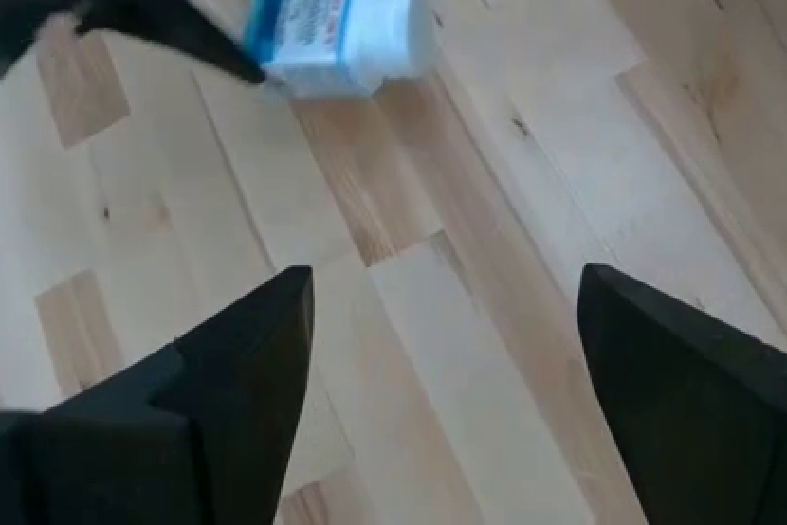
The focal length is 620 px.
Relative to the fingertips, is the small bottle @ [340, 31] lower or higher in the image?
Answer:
Higher
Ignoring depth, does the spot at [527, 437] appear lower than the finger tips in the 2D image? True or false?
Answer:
True
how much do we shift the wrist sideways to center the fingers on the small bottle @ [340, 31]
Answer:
Left by 3 cm
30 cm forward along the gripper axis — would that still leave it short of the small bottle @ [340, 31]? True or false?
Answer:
False
